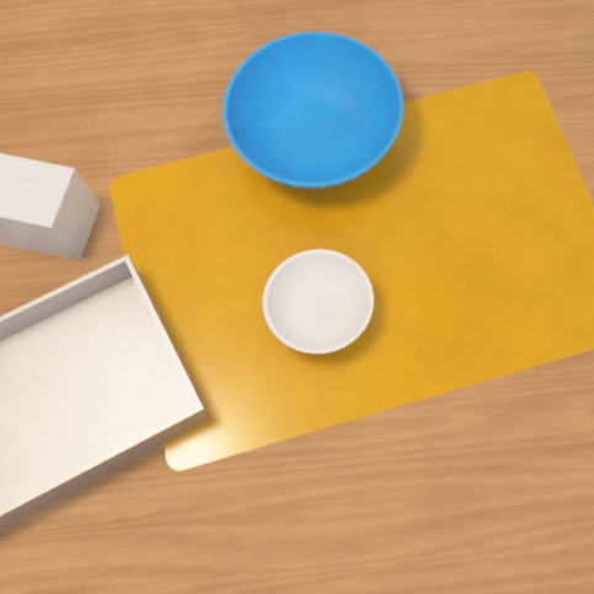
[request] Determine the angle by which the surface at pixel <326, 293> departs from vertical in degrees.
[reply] 90
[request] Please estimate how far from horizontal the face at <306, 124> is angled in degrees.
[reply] 0
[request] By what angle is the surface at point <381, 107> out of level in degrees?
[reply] 51
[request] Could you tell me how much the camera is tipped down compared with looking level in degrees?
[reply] 69
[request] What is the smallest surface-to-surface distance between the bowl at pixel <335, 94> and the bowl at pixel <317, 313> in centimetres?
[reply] 5
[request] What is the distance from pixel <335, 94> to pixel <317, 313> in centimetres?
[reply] 20
